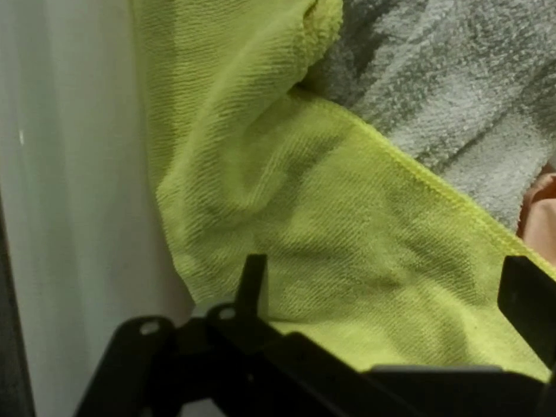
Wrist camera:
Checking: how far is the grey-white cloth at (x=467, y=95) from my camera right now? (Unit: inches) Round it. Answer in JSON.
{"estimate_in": 7}

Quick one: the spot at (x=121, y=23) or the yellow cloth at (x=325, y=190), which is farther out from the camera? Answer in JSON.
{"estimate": "spot at (x=121, y=23)"}

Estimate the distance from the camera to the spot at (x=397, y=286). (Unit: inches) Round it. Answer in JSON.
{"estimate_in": 8}

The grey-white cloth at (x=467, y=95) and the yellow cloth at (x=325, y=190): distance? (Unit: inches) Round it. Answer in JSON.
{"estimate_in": 3}

